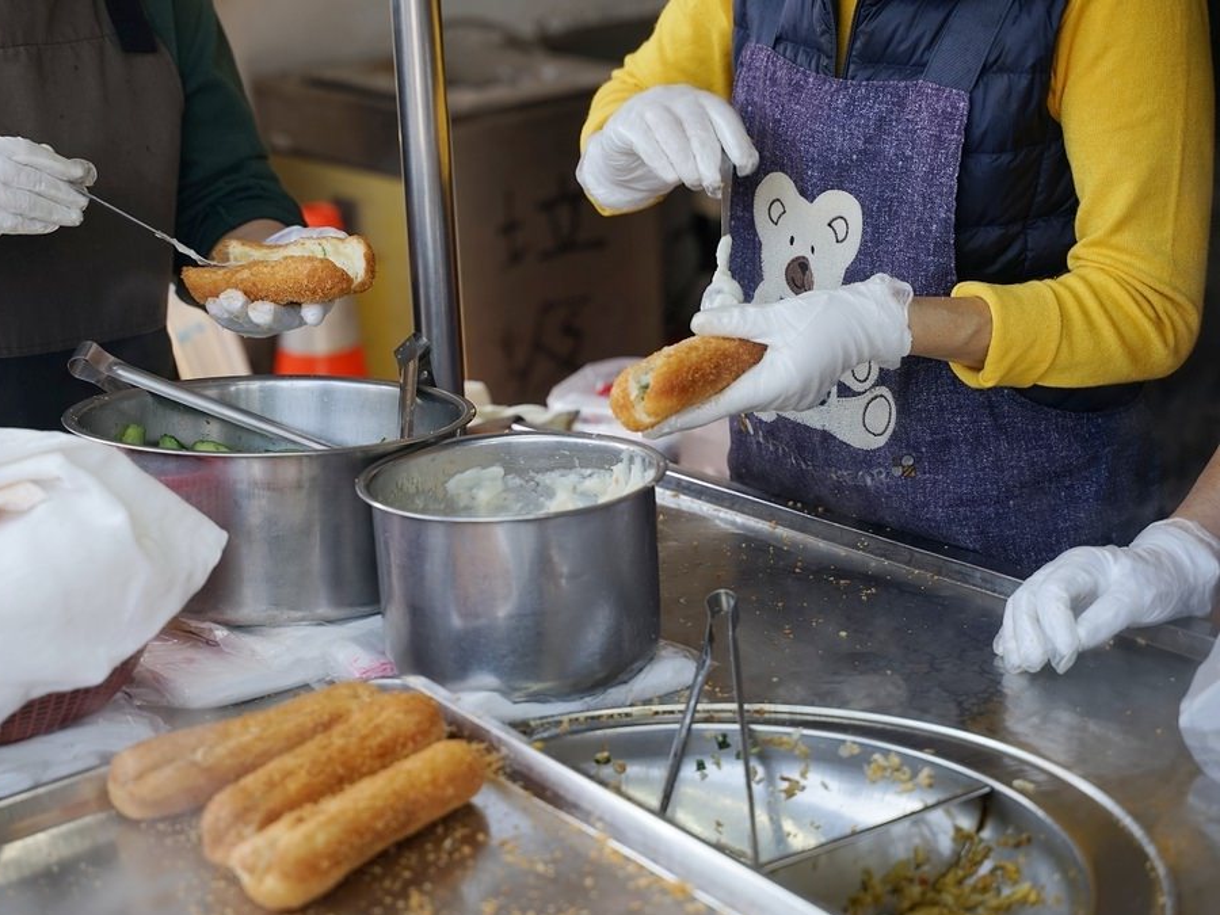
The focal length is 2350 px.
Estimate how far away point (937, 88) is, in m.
1.630
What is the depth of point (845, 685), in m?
1.442
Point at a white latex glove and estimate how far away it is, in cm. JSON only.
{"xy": [803, 346], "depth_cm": 148.3}
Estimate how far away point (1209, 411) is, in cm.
195.1
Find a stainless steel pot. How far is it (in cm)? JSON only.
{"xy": [278, 487], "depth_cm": 147.1}
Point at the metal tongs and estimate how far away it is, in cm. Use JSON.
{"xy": [729, 614], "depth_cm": 138.9}
